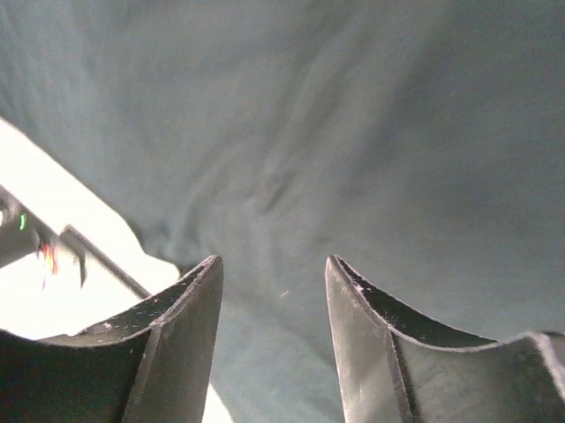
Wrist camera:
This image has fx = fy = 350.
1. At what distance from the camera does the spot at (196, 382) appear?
about 0.098 m
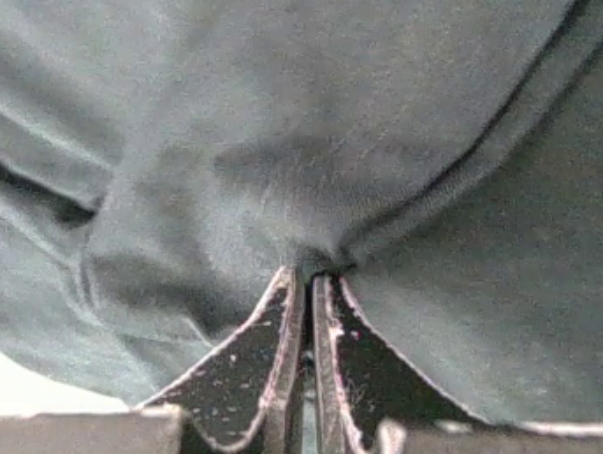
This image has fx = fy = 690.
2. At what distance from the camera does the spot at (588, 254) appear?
about 0.121 m
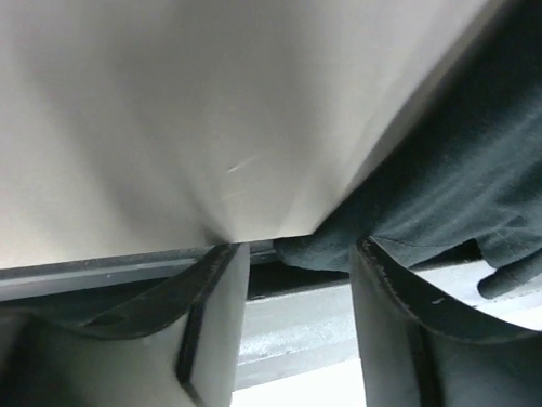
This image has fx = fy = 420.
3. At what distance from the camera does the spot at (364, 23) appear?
about 0.076 m
